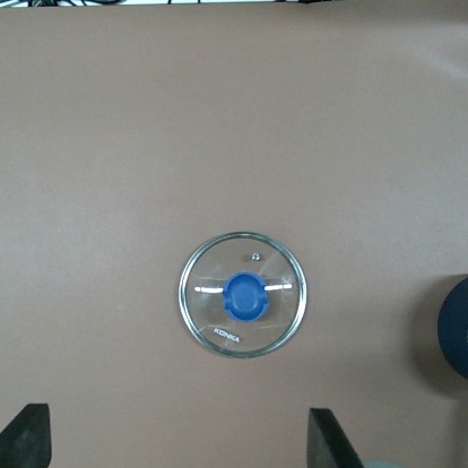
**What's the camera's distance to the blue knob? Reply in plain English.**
Its depth is about 21.8 inches.

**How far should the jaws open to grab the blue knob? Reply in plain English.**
About 2.2 inches across.

